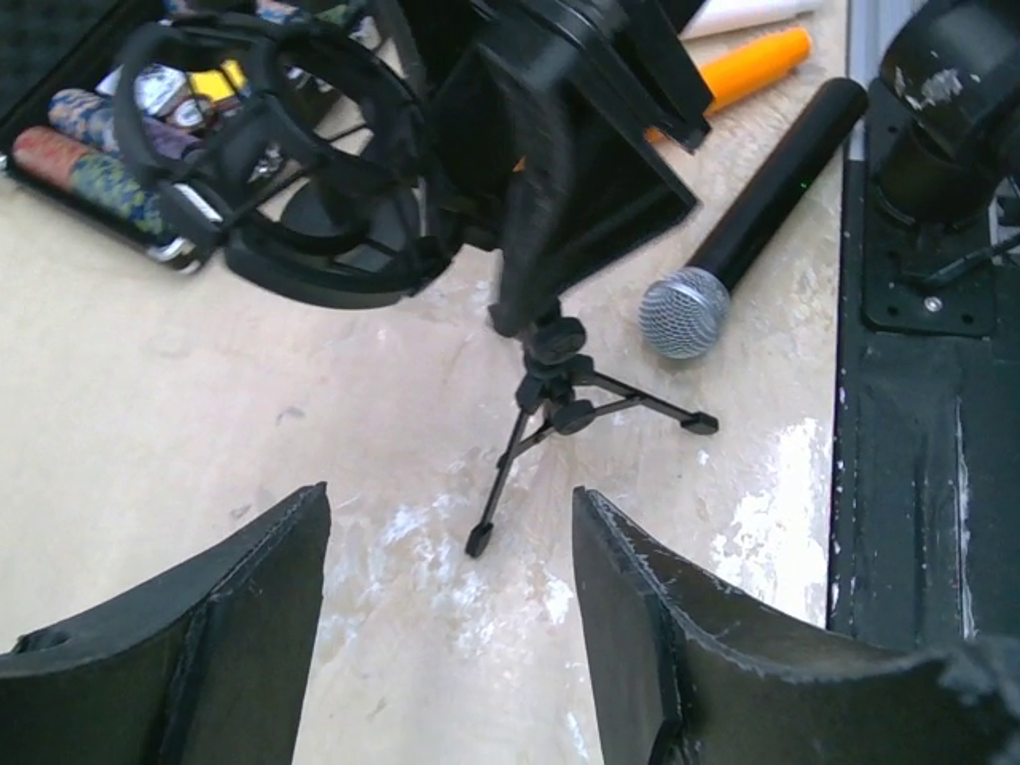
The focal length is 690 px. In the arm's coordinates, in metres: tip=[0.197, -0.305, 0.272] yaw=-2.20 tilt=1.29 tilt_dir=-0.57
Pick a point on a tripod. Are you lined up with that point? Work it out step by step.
Tripod: at (561, 370)
Spot straight below the gripper: (551, 630)
Gap right in the image ≈ 0.020 m
Gap up in the image ≈ 0.090 m
Image right, in the arm's axes = (cos(yaw), sin(yaw)) = (cos(-2.20), sin(-2.20)) = (-0.589, -0.808)
Image up, in the arm's axes = (-sin(yaw), cos(yaw)) = (0.808, -0.589)
Move = gap right * image right + gap up * image up = 0.020 * (-0.589, -0.808) + 0.090 * (0.808, -0.589) = (0.061, -0.069) m
Goal = tip + move = (0.197, -0.305) + (0.061, -0.069) = (0.258, -0.374) m
Distance to move = sqrt(0.061^2 + (-0.069)^2) = 0.092 m
Lined up (within 0.02 m)? 0.092 >= 0.02, so no
